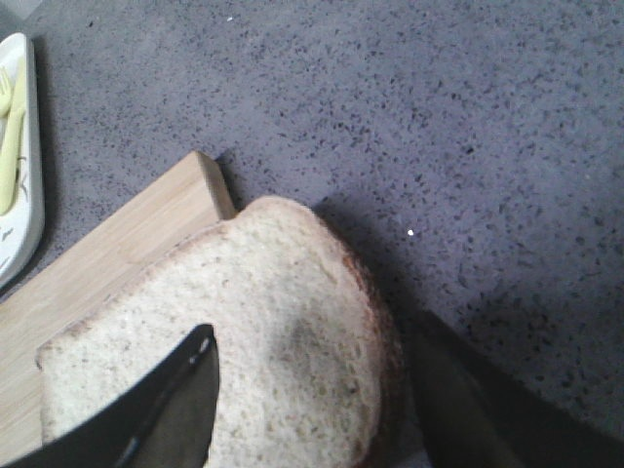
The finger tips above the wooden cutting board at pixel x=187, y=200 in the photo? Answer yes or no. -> no
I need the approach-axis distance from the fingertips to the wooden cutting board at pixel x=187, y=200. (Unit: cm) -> approximately 11.2 centimetres
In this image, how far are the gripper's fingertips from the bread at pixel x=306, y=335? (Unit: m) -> approximately 0.028 metres
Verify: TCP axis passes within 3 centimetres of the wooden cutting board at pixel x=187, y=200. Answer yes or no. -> no
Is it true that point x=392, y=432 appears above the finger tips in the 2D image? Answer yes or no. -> no
